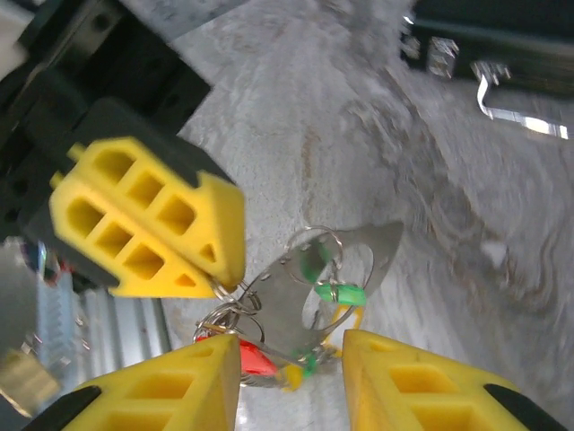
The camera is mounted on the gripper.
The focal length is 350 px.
What's the camera's distance to the spot at pixel column 202, row 110, in cm? -> roughly 46.5 cm
How far away from the viewer does the spot at pixel column 525, row 96 sit, in cm? -> roughly 35.1 cm
Work out whether the spot at pixel column 398, row 410 or the spot at pixel column 459, row 218 is the more distant one. -> the spot at pixel column 459, row 218
In three-dimensional space, how far apart are the spot at pixel column 229, row 103 and the spot at pixel column 398, row 410, in cm? -> roughly 45.0 cm
Quick one: depth of the spot at pixel column 229, row 103, in cm? -> roughly 45.8 cm
